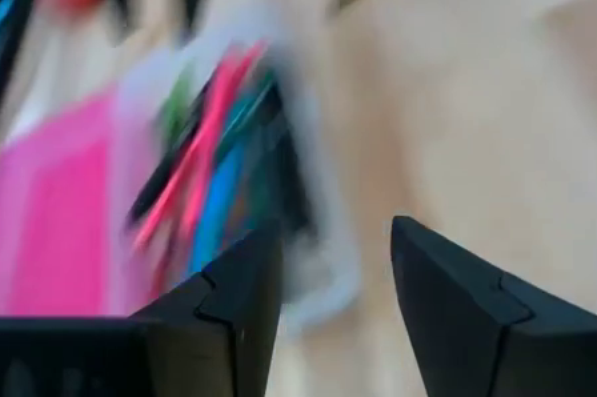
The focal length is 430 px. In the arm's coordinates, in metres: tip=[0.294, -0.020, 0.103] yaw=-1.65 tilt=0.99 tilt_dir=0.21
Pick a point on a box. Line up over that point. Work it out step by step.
Box: pixel (331, 280)
Going straight down, the gripper lands at: (421, 330)
Gap right in the image ≈ -0.041 m
Gap up in the image ≈ 0.029 m
Image right, in the arm's axes = (cos(yaw), sin(yaw)) = (cos(-1.65), sin(-1.65)) = (-0.079, -0.997)
Image up, in the arm's axes = (-sin(yaw), cos(yaw)) = (0.997, -0.079)
Move = gap right * image right + gap up * image up = -0.041 * (-0.079, -0.997) + 0.029 * (0.997, -0.079) = (0.032, 0.039) m
Goal = tip + move = (0.294, -0.020) + (0.032, 0.039) = (0.326, 0.019) m
Distance to move = sqrt(0.032^2 + 0.039^2) = 0.050 m
Lined up already (within 0.02 m)? 0.050 >= 0.02, so no
